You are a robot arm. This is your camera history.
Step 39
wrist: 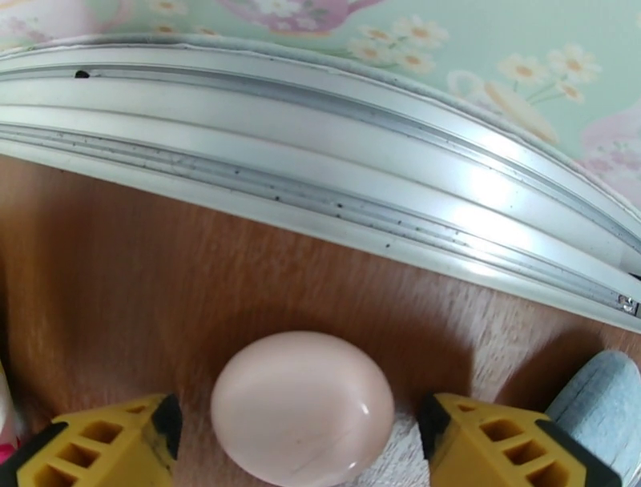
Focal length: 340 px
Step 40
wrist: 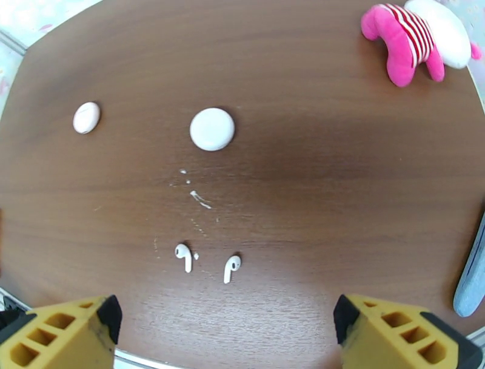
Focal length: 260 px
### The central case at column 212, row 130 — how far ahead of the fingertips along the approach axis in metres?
0.215 meters

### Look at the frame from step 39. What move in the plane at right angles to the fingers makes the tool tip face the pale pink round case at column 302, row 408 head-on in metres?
0.003 meters left / 0.019 meters up

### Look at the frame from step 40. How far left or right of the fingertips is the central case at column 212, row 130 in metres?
0.024 meters left

